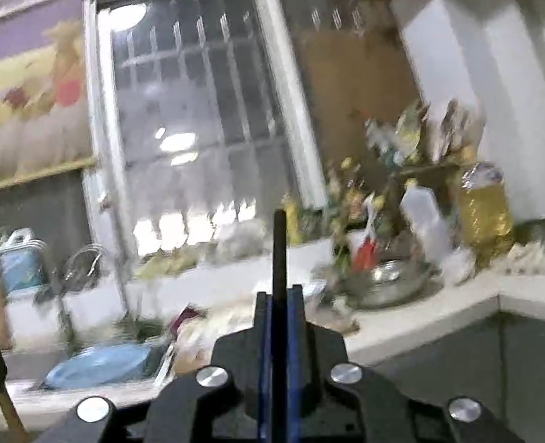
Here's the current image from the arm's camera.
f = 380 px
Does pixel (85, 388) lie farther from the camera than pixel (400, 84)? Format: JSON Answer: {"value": false}
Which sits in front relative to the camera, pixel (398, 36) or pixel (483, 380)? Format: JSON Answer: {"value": "pixel (483, 380)"}
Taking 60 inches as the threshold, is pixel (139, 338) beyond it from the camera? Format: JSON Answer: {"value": false}
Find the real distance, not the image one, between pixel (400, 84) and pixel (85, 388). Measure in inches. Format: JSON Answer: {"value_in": 56.5}
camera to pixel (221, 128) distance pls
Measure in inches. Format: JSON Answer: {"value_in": 56.5}
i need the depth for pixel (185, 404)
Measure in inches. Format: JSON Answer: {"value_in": 2.8}
